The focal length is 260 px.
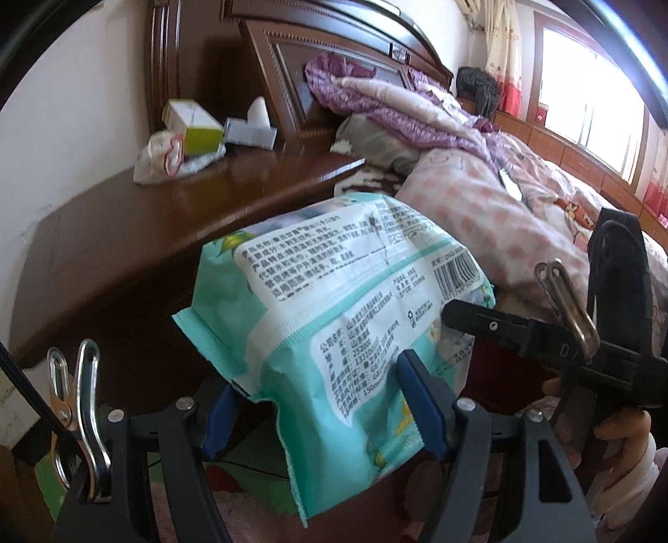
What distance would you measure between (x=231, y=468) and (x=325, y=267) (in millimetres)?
571

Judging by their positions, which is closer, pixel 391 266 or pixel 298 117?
pixel 391 266

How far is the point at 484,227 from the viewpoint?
0.254m

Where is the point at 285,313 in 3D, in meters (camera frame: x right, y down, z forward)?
(-0.012, 0.009, 0.082)

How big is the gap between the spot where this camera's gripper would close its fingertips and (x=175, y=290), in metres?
0.145

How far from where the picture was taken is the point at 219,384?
3.27 inches

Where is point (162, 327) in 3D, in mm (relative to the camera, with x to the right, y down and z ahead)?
(-151, 41, 203)

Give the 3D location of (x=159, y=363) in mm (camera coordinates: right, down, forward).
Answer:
(-171, 83, 217)

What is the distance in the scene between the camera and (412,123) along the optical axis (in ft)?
1.308

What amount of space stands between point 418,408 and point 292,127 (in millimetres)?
477

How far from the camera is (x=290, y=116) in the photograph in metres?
0.402

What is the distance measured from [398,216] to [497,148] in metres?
0.532

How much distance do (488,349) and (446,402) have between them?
33.9 cm

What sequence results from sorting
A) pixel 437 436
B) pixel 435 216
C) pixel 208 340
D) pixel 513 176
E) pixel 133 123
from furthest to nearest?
1. pixel 513 176
2. pixel 133 123
3. pixel 435 216
4. pixel 208 340
5. pixel 437 436

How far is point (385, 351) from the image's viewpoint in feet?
0.346

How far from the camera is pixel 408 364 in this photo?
0.099 metres

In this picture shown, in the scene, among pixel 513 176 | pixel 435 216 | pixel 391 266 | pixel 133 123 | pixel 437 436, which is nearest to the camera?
pixel 437 436

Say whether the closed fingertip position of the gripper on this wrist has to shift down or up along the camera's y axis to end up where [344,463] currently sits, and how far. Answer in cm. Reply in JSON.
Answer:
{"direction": "down", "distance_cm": 3.2}

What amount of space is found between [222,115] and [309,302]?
0.571 metres

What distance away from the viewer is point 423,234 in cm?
14.7

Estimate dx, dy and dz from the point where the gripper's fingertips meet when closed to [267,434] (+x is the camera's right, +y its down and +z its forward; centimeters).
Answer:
(-12.8, 31.0, 37.4)

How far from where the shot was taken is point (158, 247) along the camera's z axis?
0.154 metres

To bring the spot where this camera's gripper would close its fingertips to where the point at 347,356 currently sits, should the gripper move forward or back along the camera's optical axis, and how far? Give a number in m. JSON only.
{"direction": "back", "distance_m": 0.039}

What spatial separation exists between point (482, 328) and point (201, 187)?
0.908 ft

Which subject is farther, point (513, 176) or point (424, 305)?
point (513, 176)

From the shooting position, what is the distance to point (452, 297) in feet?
0.469

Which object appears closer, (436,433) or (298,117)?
(436,433)
